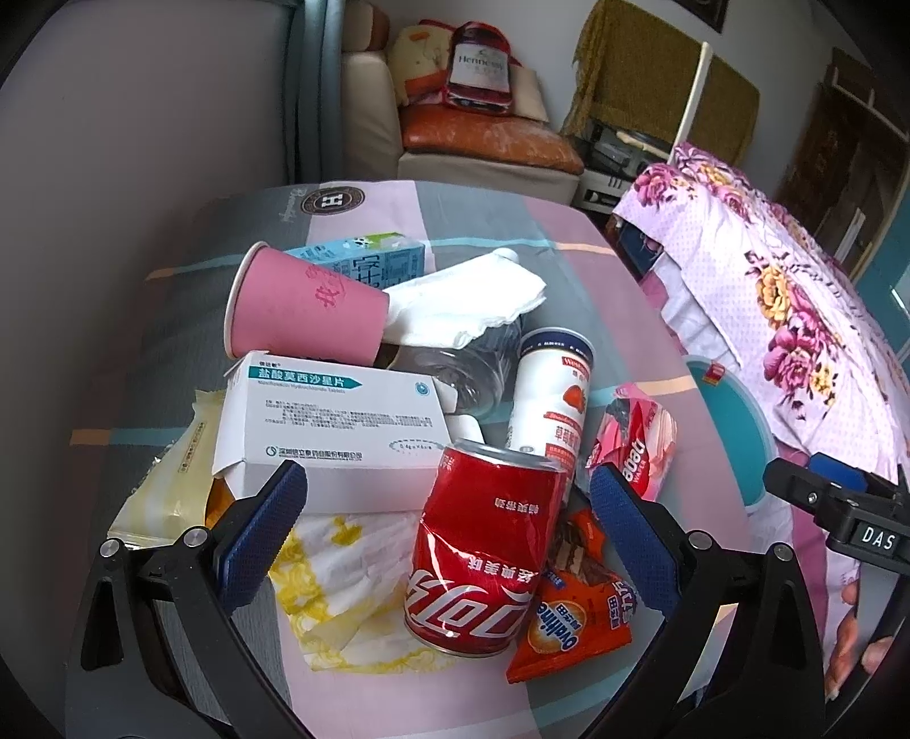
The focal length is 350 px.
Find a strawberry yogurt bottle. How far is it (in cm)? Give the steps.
Location: (551, 398)
Edge pixels: (513, 397), (586, 407)
Size in the image = sqrt((586 - 513)**2 + (407 - 397)**2) = 74 px
Physical size ~ 4.6 cm
Distance from the camera = focal length * physical size / size in the image = 350 * 4.6 / 74 = 21.8 cm
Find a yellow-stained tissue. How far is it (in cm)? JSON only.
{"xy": [340, 574], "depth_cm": 13.7}
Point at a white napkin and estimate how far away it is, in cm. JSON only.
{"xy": [472, 302], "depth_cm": 20.3}
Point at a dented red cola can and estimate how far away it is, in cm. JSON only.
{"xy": [483, 546], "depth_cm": 12.8}
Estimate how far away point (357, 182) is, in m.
0.43
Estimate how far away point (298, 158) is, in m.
0.89
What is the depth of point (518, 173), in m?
1.01
